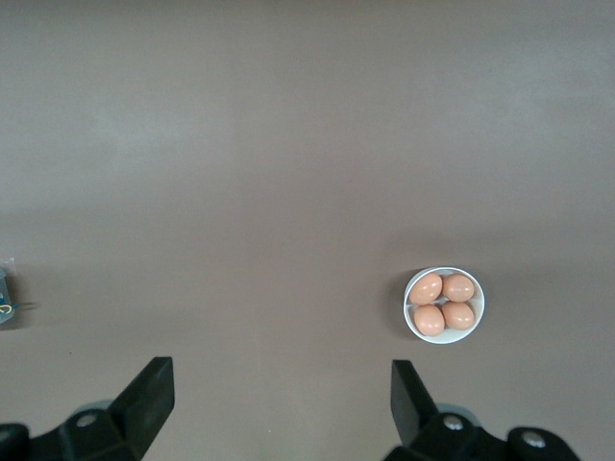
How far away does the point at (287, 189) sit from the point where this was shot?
56.3cm.
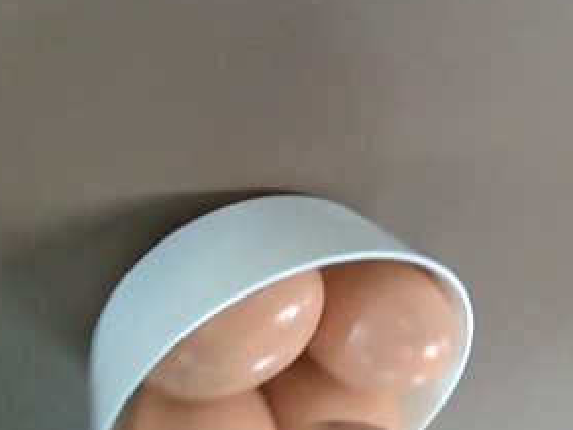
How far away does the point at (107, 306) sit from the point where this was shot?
23.0cm.
